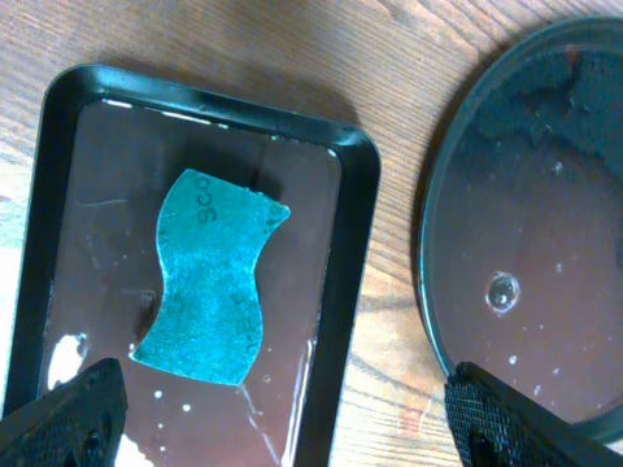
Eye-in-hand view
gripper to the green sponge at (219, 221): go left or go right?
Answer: left
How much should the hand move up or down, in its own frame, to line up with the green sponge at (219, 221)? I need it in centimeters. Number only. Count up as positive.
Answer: -2.8
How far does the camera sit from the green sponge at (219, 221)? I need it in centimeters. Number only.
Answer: 24.4
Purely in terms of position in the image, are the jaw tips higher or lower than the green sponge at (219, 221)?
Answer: lower
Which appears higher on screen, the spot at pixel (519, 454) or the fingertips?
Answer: the fingertips
